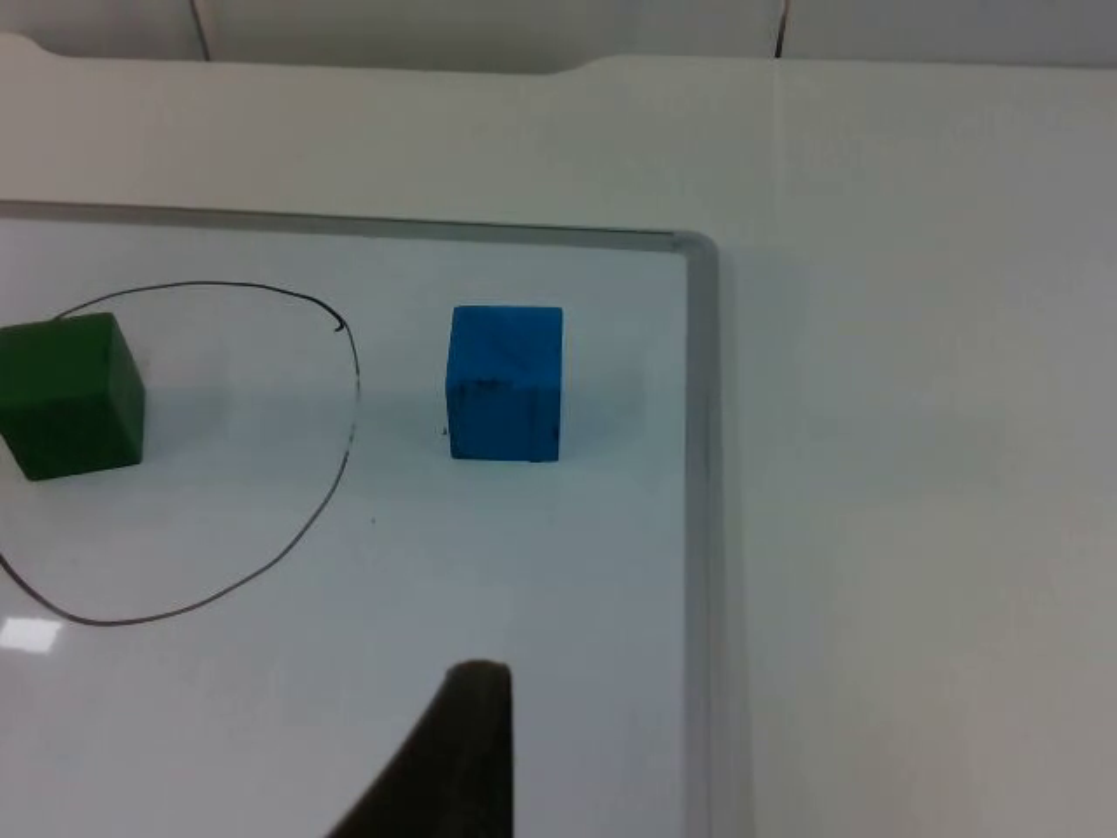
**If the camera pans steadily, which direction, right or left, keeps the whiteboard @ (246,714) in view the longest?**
left

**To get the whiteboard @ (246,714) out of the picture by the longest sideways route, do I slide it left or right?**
right

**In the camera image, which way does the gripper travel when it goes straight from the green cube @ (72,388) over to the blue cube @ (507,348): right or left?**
right

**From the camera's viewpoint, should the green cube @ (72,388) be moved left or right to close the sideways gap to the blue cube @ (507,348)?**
right

